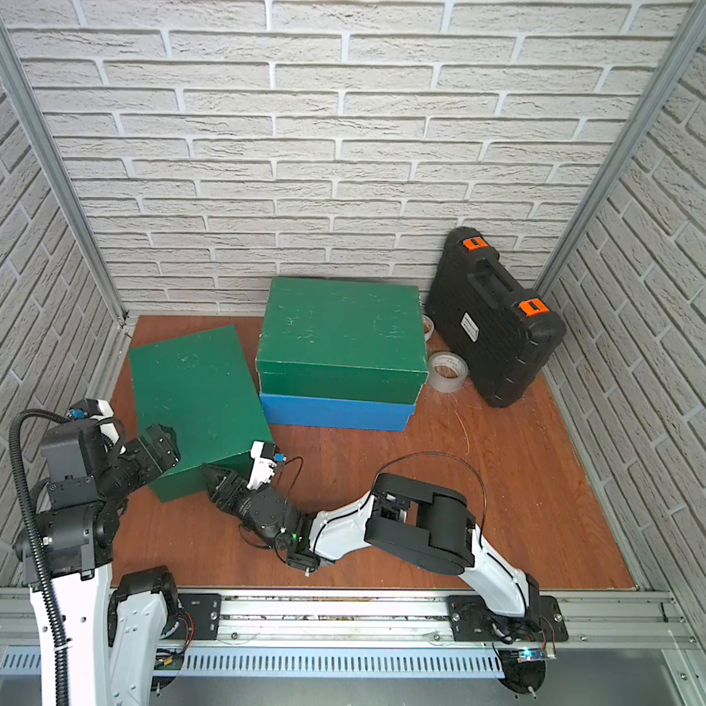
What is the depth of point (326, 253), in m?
1.123
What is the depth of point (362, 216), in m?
1.038
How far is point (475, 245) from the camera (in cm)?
99.4
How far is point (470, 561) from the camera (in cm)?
53.3
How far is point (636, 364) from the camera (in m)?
0.858
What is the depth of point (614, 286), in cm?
92.8
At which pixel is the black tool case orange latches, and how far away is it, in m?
(469, 275), 0.993 m
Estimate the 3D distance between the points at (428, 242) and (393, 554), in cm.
80.7
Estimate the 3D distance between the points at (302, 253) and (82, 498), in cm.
81.5
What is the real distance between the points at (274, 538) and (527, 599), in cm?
39.0
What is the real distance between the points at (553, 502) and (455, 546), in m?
0.518
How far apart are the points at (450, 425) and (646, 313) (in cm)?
44.6
